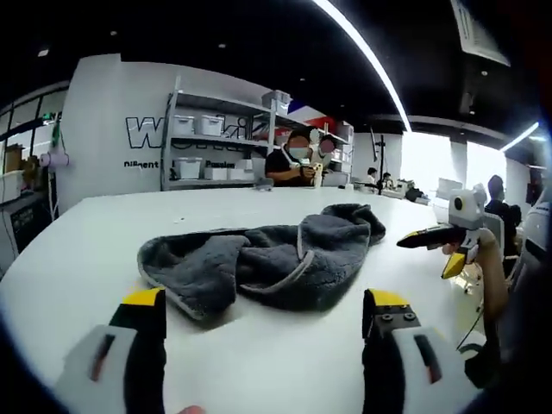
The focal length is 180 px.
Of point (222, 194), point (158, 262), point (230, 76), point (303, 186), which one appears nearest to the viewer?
point (158, 262)

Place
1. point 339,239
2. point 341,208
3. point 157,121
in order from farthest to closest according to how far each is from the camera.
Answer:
point 157,121 > point 341,208 > point 339,239

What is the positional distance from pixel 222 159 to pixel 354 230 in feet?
9.37

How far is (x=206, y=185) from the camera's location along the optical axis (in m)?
2.69

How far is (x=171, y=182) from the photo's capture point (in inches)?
74.00

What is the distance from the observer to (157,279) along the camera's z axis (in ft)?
0.57

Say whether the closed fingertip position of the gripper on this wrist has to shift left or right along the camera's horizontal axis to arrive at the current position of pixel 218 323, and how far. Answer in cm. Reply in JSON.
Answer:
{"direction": "left", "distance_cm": 5.1}

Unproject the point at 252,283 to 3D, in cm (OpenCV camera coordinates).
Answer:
(-2.4, 9.4, 21.3)

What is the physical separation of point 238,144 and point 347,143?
3268 millimetres

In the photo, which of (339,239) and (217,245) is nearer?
(217,245)

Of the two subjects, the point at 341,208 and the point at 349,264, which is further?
the point at 341,208

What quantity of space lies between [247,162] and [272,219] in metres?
2.19

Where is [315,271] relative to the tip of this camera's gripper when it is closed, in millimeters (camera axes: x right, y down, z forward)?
(49, 17, 58)

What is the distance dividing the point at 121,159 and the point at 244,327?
107.11 inches

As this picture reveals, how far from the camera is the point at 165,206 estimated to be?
59.9 cm

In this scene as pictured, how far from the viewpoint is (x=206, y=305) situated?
0.479 ft

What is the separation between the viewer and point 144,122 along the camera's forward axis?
1.88 meters

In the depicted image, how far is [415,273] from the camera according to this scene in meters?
0.24

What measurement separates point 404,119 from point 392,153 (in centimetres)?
169.9

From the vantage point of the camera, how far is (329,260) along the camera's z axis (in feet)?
0.67

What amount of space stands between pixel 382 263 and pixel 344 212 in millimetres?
183

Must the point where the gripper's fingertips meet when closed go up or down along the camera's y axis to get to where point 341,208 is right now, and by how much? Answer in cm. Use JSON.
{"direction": "up", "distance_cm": 5.0}

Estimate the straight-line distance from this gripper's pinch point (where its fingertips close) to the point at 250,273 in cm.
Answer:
10.5

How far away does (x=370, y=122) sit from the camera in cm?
485.1

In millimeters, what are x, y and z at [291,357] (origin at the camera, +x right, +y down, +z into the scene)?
(17, 130, 118)

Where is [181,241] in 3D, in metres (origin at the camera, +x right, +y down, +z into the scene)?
(-0.133, 0.050, 0.242)
